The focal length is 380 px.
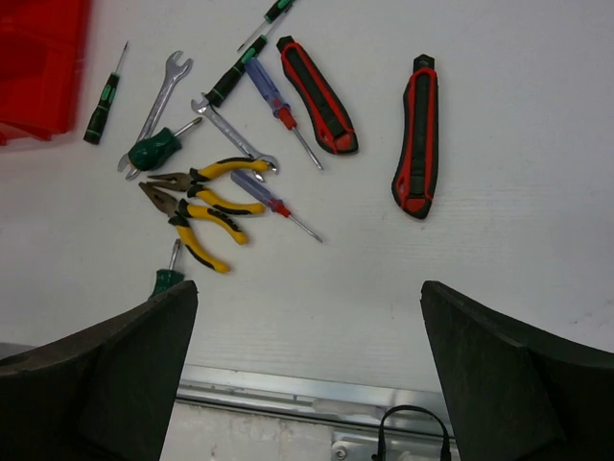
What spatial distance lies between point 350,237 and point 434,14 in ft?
0.792

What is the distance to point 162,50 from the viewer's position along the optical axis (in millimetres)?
480

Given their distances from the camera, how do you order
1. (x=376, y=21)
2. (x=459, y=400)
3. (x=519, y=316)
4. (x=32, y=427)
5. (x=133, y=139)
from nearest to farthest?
(x=32, y=427) → (x=459, y=400) → (x=519, y=316) → (x=376, y=21) → (x=133, y=139)

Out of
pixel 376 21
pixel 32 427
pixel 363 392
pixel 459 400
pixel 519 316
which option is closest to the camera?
pixel 32 427

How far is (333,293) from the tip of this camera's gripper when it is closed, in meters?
0.225

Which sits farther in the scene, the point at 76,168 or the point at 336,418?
the point at 76,168

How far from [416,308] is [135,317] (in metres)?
0.284

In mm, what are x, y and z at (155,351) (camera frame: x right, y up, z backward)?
(-46, -35, -111)

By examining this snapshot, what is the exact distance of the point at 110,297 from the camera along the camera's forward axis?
1.475 feet

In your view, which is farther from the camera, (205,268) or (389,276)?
(205,268)

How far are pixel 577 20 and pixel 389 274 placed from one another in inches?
11.25

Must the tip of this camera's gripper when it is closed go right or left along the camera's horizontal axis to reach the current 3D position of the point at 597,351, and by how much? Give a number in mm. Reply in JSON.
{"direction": "right", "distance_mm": 62}

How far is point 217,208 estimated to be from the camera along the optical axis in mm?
411

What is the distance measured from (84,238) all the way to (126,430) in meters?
0.453

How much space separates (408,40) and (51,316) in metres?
0.534

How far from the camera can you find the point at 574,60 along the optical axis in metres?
0.335

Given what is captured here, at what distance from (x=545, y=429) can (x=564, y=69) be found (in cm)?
37.1

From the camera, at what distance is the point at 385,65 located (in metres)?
0.387

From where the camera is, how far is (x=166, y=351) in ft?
0.392

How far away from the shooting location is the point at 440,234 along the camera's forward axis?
0.348 meters

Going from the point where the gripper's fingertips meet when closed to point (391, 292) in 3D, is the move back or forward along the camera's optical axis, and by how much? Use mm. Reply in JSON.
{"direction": "forward", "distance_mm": 205}

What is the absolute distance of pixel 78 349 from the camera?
3.25 inches

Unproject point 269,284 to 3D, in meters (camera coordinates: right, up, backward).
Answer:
(-0.044, -0.053, -0.391)

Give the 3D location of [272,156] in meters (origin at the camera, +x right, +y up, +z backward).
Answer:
(-0.042, 0.084, -0.410)

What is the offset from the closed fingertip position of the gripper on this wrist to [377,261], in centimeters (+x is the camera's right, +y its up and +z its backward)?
(6.5, -0.4, -21.2)

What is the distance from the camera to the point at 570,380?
0.211 feet
